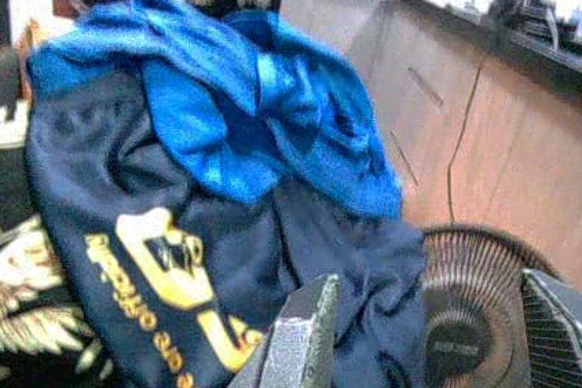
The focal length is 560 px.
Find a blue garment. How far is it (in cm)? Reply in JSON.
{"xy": [256, 106], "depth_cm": 41.6}
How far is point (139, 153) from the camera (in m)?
0.352
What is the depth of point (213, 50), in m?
0.428
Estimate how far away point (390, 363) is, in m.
0.329
